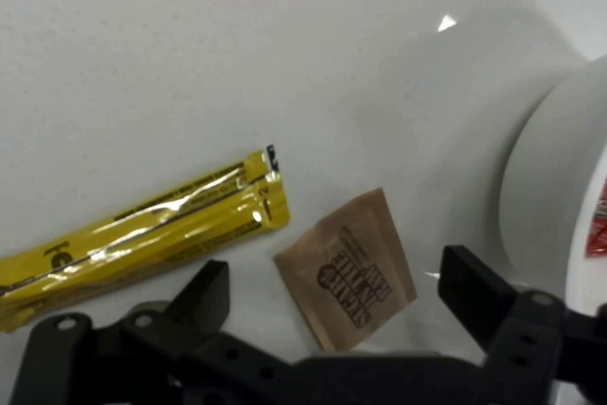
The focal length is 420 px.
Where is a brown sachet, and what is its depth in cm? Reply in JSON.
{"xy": [342, 266], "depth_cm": 16.5}
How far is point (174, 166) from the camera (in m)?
0.133
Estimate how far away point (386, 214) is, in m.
0.166
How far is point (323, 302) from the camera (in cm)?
16.6
